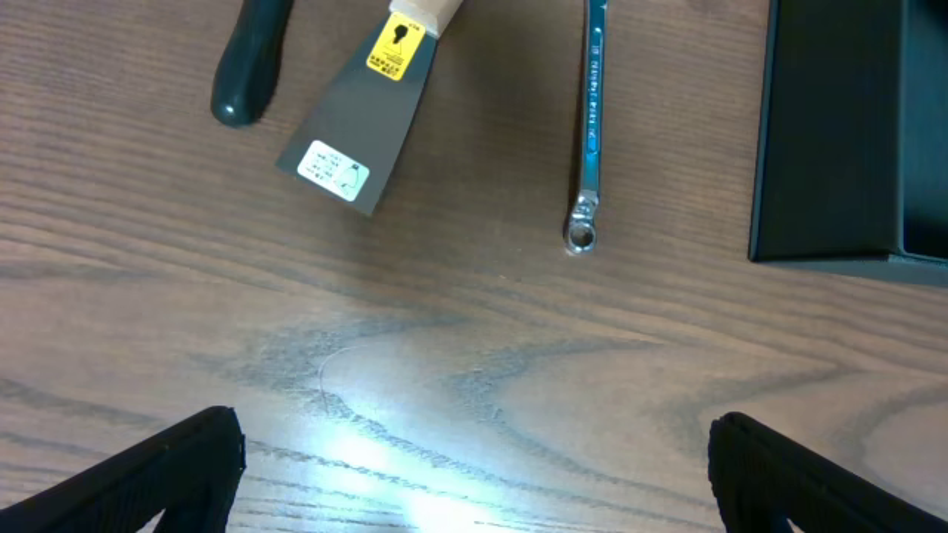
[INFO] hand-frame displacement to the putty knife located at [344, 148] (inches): left: 2.5, then up: 0.9, then forward: 6.2
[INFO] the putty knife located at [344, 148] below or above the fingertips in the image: above
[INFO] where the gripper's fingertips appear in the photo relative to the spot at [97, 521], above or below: above
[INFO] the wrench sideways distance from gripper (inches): right: 2.1
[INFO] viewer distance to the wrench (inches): 9.6
